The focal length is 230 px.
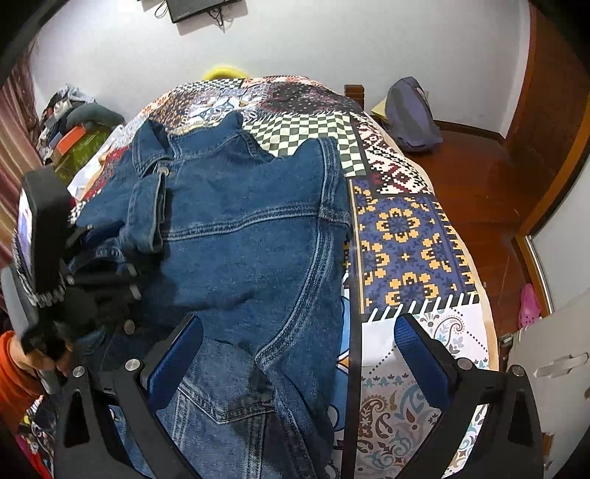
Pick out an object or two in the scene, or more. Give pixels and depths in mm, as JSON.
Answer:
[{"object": "denim jacket", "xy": [251, 236], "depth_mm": 181}, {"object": "patchwork quilt", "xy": [402, 228], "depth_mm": 196}]

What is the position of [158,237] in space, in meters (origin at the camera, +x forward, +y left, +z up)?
(0.193, 0.138, 0.012)

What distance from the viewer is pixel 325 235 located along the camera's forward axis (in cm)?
17.8

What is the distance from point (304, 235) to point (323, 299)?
0.167ft

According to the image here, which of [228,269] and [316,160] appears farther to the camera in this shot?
[316,160]

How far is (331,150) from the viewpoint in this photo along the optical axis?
202 mm

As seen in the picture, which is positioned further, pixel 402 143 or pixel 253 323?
pixel 402 143

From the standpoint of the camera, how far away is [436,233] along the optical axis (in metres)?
0.182

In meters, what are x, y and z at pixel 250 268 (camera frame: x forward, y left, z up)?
(0.168, 0.035, -0.015)

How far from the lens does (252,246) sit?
17.6 centimetres

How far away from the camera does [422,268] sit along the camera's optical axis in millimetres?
167

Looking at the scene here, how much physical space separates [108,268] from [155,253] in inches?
2.46

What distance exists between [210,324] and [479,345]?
0.207 metres

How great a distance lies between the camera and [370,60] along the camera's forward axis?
37.03 inches

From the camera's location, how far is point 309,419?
109 millimetres

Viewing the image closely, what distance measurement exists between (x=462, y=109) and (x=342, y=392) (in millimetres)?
1894

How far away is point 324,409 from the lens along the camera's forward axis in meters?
0.120

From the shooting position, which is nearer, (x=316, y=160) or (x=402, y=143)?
(x=316, y=160)
